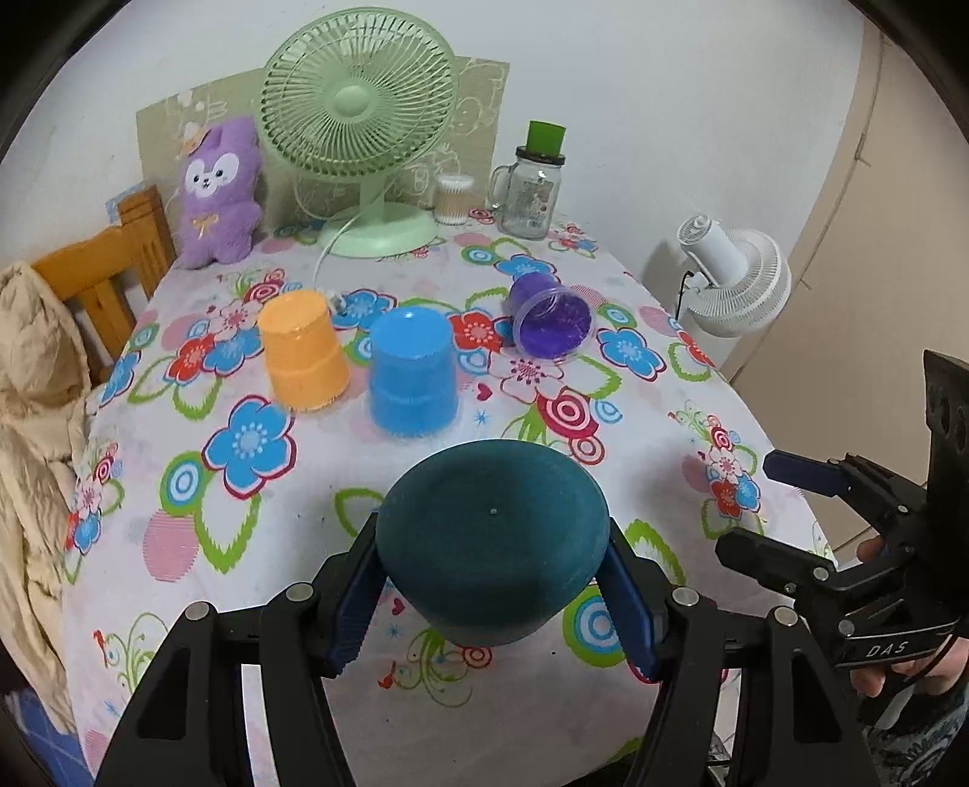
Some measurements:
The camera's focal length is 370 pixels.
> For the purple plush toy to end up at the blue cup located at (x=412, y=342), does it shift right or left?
right
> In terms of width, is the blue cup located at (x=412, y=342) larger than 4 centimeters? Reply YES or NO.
YES.
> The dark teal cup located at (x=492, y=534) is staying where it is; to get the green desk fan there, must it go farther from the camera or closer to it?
closer
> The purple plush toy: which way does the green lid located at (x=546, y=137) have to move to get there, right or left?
left
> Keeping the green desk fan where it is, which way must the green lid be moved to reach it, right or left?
left
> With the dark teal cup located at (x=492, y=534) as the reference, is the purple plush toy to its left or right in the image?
left
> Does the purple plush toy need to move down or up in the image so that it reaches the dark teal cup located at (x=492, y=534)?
down
